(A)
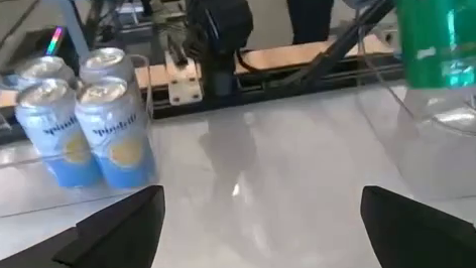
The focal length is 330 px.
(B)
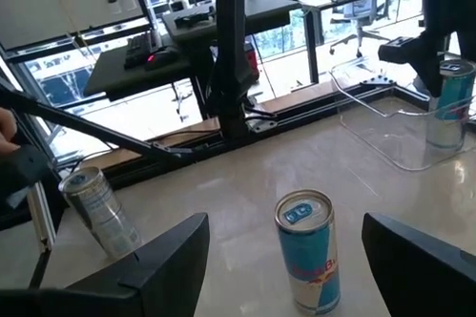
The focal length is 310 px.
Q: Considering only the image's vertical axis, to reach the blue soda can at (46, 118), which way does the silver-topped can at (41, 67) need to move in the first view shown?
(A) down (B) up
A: A
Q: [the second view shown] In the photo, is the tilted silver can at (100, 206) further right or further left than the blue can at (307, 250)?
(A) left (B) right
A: A
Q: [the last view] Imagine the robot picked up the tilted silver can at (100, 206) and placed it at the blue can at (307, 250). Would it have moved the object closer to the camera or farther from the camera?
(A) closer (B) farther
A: A
